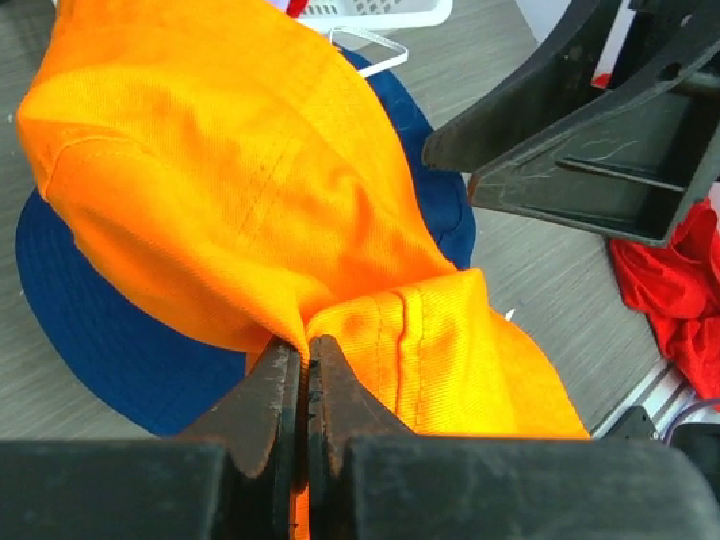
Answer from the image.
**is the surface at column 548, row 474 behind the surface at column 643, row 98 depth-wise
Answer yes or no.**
no

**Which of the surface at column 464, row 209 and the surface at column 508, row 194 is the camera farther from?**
The surface at column 464, row 209, I'd say.

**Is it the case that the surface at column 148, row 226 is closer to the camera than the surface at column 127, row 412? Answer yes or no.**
yes

